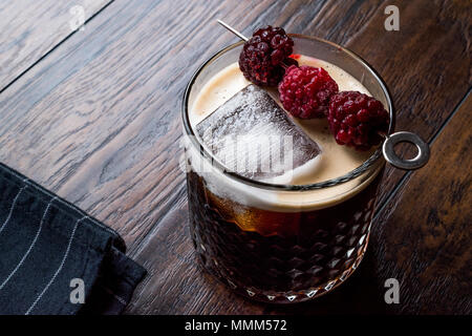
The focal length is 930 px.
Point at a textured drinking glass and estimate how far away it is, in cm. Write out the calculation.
Pixel: (296, 222)
Endpoints: (269, 301), (302, 37)
Span in pixels = √((302 − 269)² + (301 − 37)²) = 266 px
True span ≈ 11.6 cm
Distance from the camera = focal length × true span ÷ span in pixels = 930 × 11.6 ÷ 266 = 40.6 cm
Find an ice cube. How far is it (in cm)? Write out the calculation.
Pixel: (256, 137)
Endpoints: (207, 117), (313, 160)
Span in pixels = √((313 − 207)² + (160 − 117)²) = 114 px
True span ≈ 4.8 cm
Distance from the camera = focal length × true span ÷ span in pixels = 930 × 4.8 ÷ 114 = 39.2 cm
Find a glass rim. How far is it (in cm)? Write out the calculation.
Pixel: (286, 187)
Endpoints: (184, 124), (393, 128)
Span in pixels = √((393 − 184)² + (128 − 124)²) = 209 px
True span ≈ 8.4 cm
Distance from the camera = focal length × true span ÷ span in pixels = 930 × 8.4 ÷ 209 = 37.4 cm
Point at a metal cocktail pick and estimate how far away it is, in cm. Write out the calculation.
Pixel: (388, 138)
Endpoints: (216, 20), (424, 163)
Span in pixels = √((424 − 216)² + (163 − 20)²) = 252 px
True span ≈ 9.9 cm
Distance from the camera = focal length × true span ÷ span in pixels = 930 × 9.9 ÷ 252 = 36.5 cm
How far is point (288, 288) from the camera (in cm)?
42.6
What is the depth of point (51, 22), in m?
0.534
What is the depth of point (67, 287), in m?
0.414
